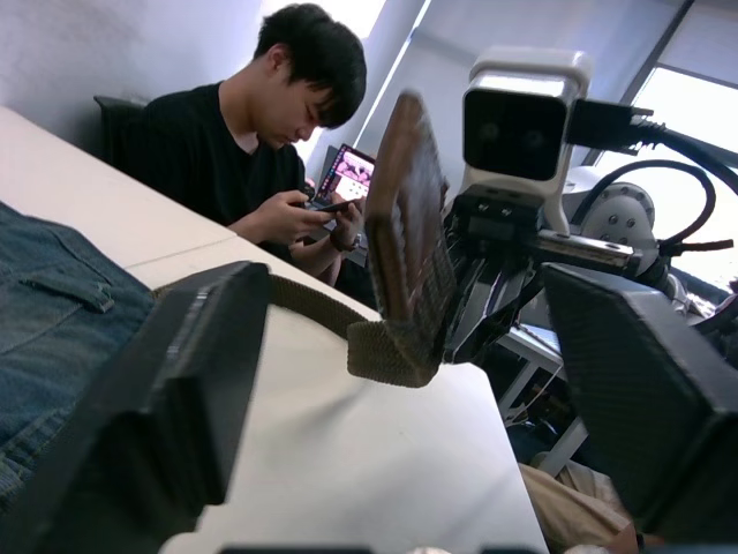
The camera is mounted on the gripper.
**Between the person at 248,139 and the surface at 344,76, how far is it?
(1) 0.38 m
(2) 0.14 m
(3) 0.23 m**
3

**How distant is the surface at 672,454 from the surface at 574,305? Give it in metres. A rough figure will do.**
0.03 m

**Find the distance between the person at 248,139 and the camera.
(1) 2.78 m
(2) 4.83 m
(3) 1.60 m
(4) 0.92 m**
4

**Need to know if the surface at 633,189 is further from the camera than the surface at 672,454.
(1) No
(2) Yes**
2

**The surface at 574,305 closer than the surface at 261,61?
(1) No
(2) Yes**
2

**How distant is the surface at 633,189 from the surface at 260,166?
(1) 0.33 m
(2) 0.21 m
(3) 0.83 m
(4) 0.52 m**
3

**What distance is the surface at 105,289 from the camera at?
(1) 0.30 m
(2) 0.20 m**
1

